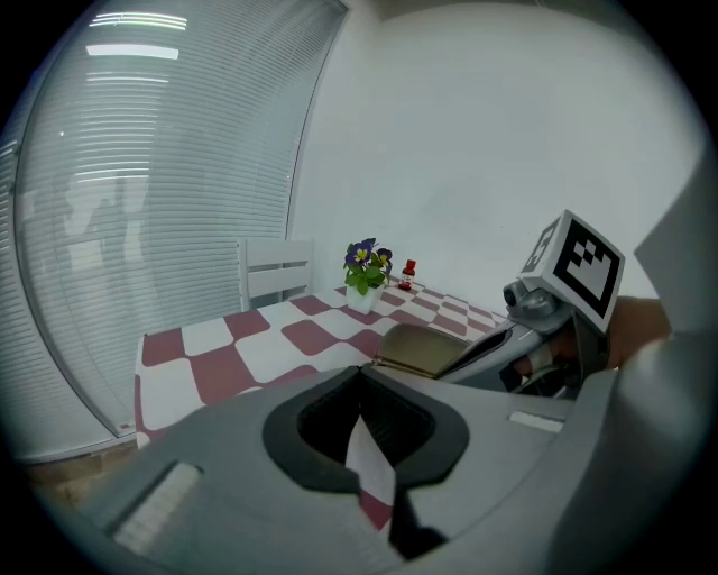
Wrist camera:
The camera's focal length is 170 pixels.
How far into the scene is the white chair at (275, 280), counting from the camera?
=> 69.9 cm
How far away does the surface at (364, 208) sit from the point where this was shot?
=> 77.5 cm
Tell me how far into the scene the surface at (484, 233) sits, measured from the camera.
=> 51.9 cm
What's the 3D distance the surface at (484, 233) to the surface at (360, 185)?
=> 58.9 cm
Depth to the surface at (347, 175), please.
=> 78.7 cm
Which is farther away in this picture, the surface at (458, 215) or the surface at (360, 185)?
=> The surface at (360, 185)
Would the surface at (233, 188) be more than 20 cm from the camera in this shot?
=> Yep
